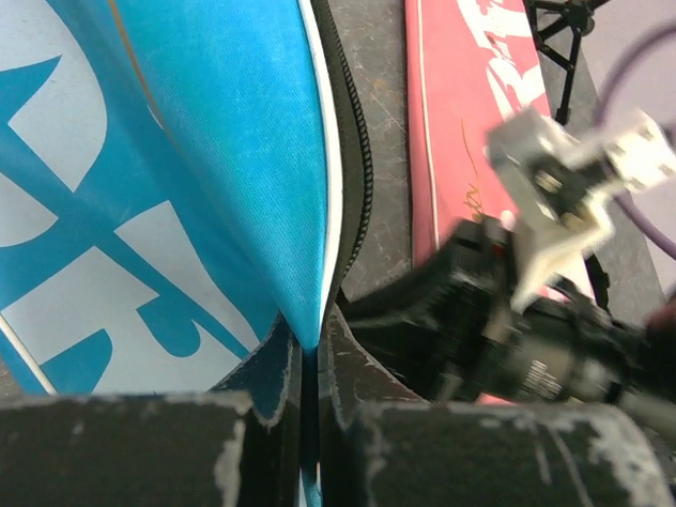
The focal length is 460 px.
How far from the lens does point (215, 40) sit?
0.109 m

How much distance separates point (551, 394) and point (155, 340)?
7.31 inches

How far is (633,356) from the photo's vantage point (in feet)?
0.684

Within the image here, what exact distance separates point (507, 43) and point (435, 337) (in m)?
0.384

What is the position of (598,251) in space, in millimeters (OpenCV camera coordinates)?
(316, -2, 573)

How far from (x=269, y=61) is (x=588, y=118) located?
678mm

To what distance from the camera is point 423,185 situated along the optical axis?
371mm

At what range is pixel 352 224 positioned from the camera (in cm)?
11.2

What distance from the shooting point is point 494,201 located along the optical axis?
1.308 ft

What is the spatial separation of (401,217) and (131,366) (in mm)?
231

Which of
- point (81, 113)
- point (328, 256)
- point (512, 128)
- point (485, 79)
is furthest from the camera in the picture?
point (485, 79)

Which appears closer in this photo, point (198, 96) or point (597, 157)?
point (198, 96)

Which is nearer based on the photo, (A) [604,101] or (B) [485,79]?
(B) [485,79]

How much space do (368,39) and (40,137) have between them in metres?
0.286

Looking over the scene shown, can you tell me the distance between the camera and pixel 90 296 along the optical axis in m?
0.209

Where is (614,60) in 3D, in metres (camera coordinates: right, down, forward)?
(0.414, -0.290, 0.707)

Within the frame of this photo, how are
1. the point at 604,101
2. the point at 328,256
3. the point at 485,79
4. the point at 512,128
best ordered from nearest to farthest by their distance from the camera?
the point at 328,256
the point at 512,128
the point at 485,79
the point at 604,101

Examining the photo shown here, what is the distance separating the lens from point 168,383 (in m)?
0.219

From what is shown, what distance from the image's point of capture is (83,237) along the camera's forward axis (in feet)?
0.689

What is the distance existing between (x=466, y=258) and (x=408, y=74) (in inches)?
10.13

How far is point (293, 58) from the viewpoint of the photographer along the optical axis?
107mm

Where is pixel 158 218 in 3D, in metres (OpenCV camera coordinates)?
(-0.087, -0.017, 0.221)

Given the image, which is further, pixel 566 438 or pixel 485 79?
pixel 485 79
